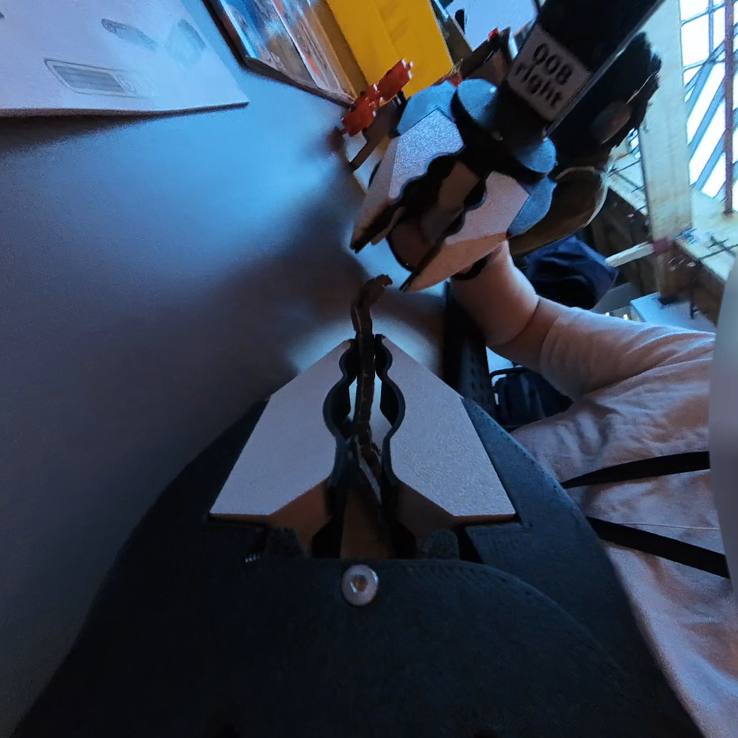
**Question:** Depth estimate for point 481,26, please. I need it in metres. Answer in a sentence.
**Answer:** The range from the camera to point 481,26 is 2.678 m.

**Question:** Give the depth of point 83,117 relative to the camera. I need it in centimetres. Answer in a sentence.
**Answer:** From where the picture was taken, point 83,117 is about 10.6 cm away.

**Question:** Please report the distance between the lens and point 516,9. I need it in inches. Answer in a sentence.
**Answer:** Measured from the camera, point 516,9 is 102.0 in away.

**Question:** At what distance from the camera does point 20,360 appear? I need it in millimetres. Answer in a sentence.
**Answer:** Relative to the camera, point 20,360 sits at a depth of 76 mm.

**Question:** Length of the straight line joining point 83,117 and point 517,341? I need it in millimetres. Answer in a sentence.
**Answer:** distance from point 83,117 to point 517,341 is roughly 421 mm

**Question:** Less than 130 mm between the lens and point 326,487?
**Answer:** yes

